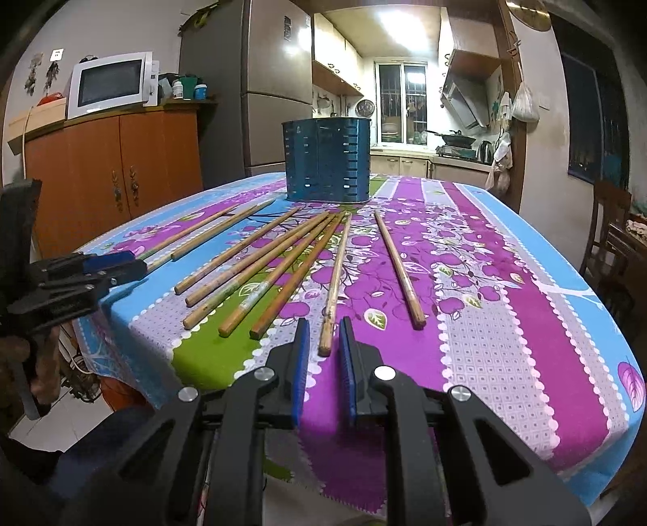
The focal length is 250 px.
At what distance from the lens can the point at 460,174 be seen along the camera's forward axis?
1.442 metres

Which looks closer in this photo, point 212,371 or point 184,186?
point 212,371

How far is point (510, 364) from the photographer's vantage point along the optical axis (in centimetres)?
9.8

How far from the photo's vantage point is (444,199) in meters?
0.438

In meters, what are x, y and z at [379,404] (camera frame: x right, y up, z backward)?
(0.017, -0.042, -0.068)

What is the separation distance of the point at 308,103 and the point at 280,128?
0.350m

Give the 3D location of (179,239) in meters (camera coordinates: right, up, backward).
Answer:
(-0.188, 0.036, -0.281)

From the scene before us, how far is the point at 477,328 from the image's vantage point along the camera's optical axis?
12.7cm

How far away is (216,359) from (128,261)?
0.143m

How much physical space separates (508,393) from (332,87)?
10.904 feet

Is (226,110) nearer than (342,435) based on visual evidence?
No

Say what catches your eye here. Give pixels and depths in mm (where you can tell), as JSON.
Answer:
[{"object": "orange wooden cabinet", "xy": [117, 174]}, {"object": "slotted dark-blue metal utensil holder", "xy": [328, 160], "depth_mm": 363}, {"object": "white microwave", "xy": [109, 83]}]

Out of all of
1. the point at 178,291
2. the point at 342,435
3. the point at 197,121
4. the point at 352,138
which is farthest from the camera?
the point at 197,121

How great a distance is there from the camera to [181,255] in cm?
23.0

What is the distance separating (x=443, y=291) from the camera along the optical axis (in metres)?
0.164

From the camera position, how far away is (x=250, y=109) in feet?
2.872

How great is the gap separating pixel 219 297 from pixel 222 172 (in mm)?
1108

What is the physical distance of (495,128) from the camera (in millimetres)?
1423
